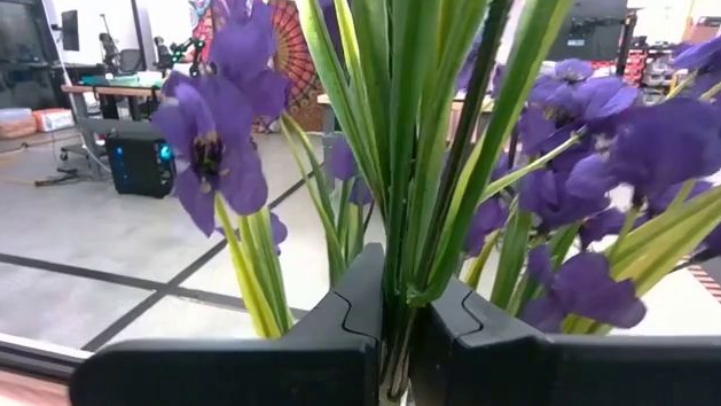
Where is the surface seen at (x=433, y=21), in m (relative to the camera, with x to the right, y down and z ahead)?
(0.013, -0.032, 0.066)

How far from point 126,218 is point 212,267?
3.423 feet

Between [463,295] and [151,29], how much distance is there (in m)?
4.425

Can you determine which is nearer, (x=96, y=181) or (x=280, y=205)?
(x=280, y=205)

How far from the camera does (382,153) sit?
2.99 inches

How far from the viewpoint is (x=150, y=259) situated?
2.159 m

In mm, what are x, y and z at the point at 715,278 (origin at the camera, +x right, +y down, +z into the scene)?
(1982, 419, 2055)

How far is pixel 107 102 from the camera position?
336.7 cm

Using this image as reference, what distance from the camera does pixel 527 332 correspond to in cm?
6.0

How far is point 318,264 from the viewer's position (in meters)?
2.143

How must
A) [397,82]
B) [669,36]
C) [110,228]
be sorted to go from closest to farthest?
[397,82], [110,228], [669,36]

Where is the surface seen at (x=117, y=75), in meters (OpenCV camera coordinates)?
(-2.190, -1.152, 3.307)

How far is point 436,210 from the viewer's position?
0.074 m

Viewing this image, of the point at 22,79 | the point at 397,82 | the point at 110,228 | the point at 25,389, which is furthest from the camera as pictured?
the point at 22,79

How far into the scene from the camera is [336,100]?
0.077 m

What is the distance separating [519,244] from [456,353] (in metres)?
0.085

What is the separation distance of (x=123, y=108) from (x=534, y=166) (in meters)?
4.152

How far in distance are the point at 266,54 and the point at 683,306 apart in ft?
7.971

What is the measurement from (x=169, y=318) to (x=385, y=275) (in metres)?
1.919

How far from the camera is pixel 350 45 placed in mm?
76

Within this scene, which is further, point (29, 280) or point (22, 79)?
point (22, 79)

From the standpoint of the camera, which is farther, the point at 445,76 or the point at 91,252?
the point at 91,252

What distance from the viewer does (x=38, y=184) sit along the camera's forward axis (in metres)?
3.255
